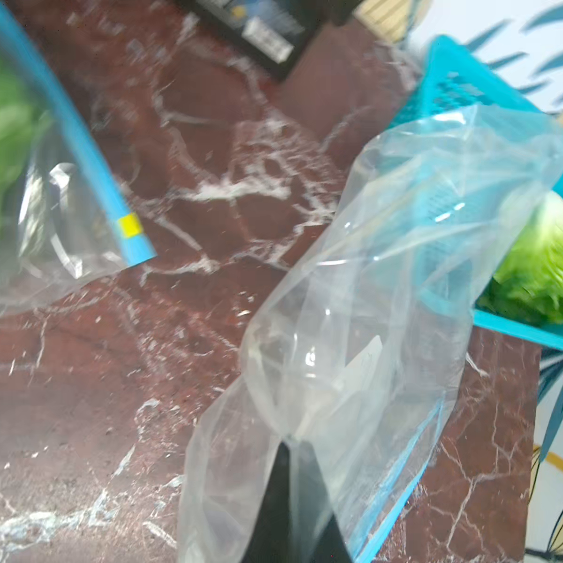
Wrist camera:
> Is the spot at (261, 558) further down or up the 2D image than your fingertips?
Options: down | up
down
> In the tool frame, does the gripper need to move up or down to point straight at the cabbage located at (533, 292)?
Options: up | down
down
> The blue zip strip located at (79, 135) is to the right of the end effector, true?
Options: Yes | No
No
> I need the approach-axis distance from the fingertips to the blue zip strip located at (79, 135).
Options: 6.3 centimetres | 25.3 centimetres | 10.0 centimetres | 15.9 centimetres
15.9 centimetres
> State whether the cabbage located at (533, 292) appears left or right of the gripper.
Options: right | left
right
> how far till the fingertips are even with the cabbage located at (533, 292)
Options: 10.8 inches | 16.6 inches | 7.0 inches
10.8 inches
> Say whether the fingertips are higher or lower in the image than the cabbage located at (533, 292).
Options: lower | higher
lower
